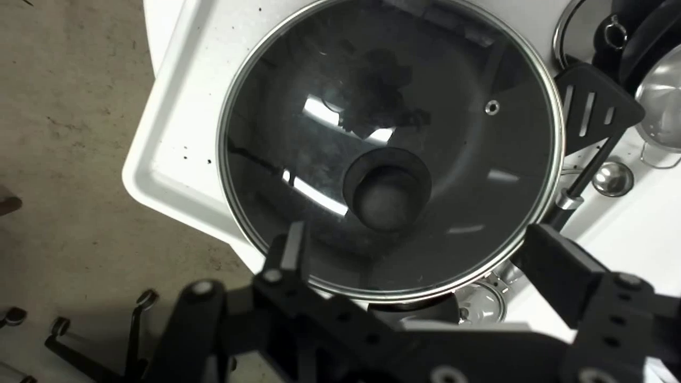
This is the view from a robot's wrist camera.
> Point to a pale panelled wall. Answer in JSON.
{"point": null}
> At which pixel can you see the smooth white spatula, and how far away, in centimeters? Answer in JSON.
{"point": null, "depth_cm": null}
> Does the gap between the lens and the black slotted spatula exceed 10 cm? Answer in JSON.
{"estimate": true}
